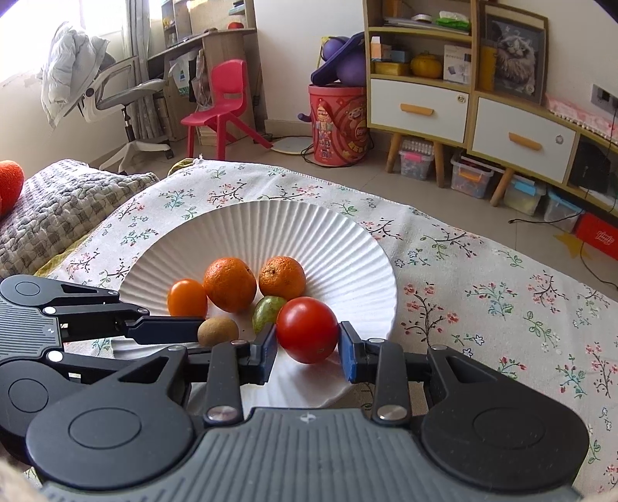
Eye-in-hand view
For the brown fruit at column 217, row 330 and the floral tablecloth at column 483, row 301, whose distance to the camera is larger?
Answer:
The floral tablecloth
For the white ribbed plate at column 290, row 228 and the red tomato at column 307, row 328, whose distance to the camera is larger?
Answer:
The white ribbed plate
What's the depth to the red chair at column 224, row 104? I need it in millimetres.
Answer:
About 1267 mm
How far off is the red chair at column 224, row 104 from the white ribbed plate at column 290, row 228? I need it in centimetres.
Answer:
About 133.5 cm
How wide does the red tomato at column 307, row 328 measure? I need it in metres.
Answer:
About 0.030 m
